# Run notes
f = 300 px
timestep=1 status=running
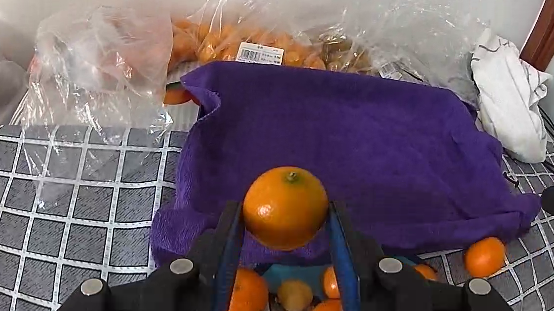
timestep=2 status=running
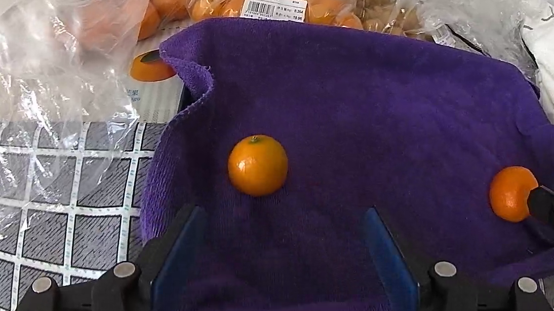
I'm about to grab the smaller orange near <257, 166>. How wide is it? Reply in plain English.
I'd estimate 33 millimetres.

